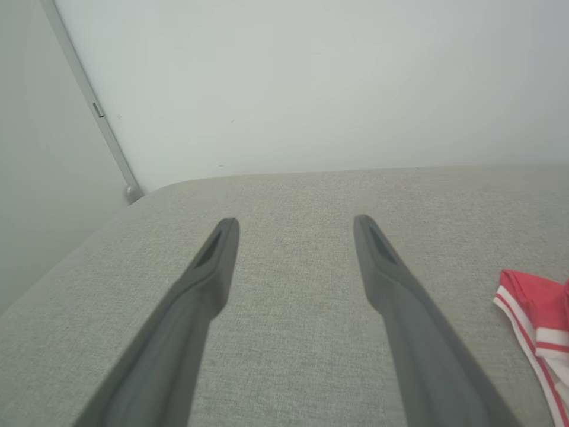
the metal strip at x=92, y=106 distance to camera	732 mm
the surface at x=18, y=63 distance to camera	578 mm
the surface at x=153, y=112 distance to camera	728 mm
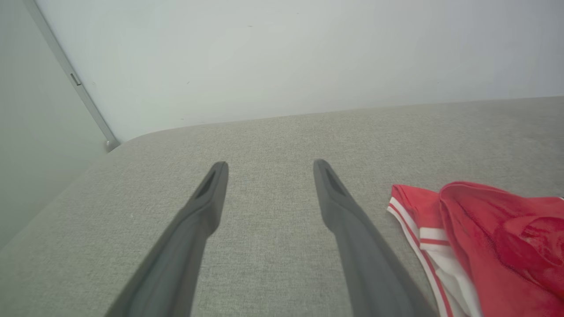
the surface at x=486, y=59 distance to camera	524 mm
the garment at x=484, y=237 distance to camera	145 mm
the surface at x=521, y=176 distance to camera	220 mm
